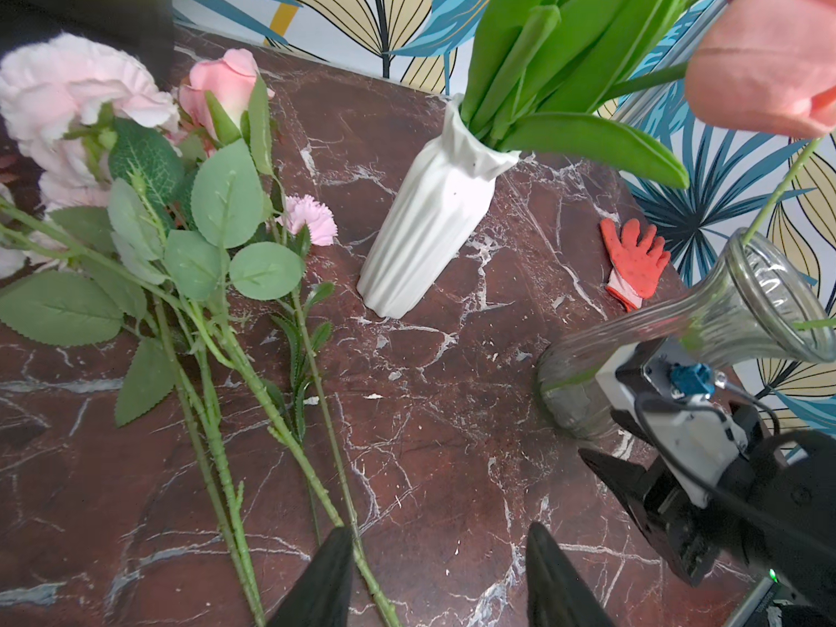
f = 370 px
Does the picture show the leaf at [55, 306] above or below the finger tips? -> Above
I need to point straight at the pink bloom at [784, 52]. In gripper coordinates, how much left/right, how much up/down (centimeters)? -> 9.7 cm to the right and 10.5 cm up
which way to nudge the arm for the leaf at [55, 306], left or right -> Left
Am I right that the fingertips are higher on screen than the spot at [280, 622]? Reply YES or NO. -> YES
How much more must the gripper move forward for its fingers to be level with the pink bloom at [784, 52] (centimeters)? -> 6.3 cm
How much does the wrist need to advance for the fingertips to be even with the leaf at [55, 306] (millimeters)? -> 152 mm
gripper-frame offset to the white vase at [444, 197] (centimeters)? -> 0.4 cm to the right, 5.0 cm up and 18.5 cm forward
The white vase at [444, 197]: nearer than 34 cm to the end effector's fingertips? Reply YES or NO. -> YES
